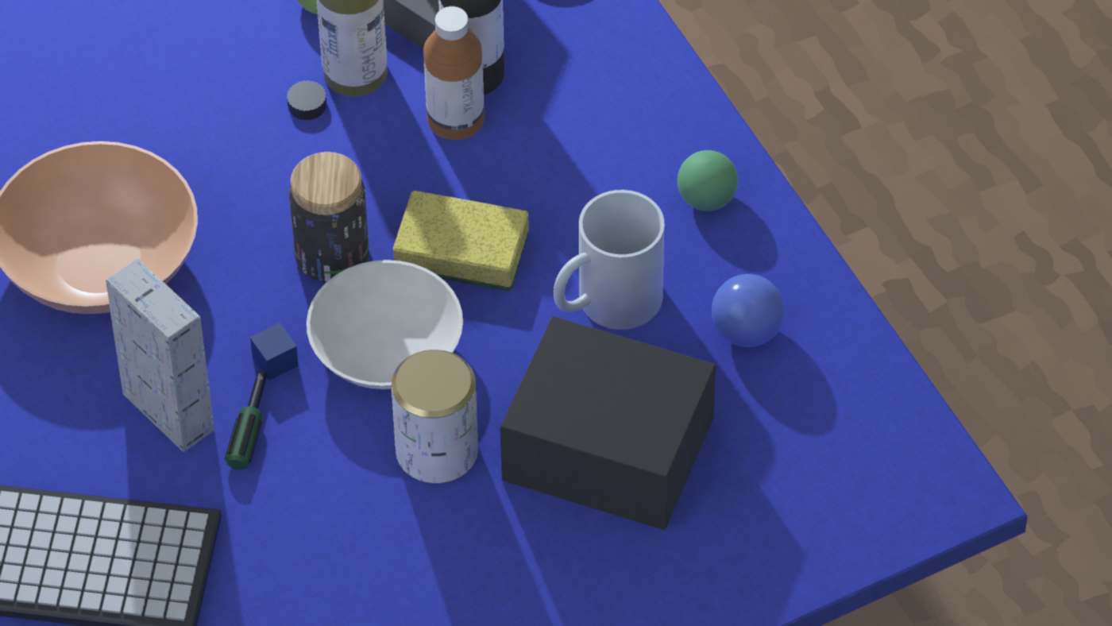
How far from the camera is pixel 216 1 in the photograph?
4132 millimetres

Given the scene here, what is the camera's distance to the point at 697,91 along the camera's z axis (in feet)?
13.316

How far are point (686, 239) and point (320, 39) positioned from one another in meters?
0.403

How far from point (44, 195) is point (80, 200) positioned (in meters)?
0.035

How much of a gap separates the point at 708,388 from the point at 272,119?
1.824 ft

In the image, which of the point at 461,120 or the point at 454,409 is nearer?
the point at 454,409

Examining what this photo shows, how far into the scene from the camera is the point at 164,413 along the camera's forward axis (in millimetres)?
3792

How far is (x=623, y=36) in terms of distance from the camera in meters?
4.101

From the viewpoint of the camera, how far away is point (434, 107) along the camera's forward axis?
3999 mm

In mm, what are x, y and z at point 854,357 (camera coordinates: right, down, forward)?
(273, 40, 3869)

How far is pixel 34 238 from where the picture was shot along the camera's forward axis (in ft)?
12.929

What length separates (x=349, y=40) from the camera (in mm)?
3993

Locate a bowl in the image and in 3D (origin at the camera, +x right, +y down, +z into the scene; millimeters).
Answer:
(381, 319), at (-160, 6, 3893)

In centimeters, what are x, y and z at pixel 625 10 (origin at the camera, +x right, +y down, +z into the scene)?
(6.8, -29.4, 412.1)

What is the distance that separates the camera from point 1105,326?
16.302ft

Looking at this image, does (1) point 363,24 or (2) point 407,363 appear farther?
(1) point 363,24

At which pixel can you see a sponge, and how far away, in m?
[463,239], 3.912 m

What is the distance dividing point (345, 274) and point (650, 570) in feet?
1.341

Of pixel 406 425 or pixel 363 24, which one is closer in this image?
pixel 406 425
